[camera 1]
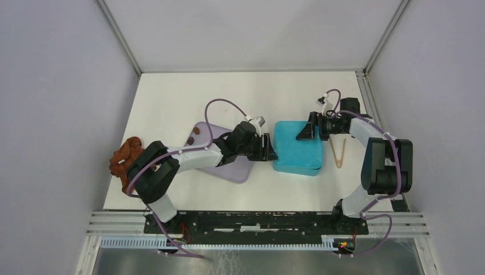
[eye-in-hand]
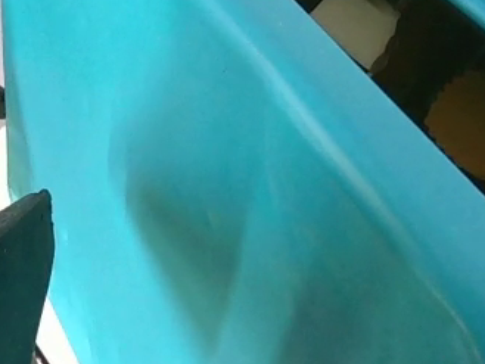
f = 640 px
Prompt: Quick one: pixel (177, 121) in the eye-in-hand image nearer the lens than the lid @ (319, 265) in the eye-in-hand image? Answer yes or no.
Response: No

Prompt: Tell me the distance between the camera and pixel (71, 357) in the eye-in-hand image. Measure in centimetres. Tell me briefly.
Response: Roughly 38.5 cm from the viewpoint.

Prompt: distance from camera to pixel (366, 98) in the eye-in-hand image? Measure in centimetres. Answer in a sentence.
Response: It's about 8.5 cm away.

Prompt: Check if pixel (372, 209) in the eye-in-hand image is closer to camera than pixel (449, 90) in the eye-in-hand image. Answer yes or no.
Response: Yes

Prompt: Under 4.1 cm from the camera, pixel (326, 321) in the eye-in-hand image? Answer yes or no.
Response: No

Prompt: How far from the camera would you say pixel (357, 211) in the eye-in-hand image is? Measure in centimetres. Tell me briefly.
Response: 8.1 cm, roughly.

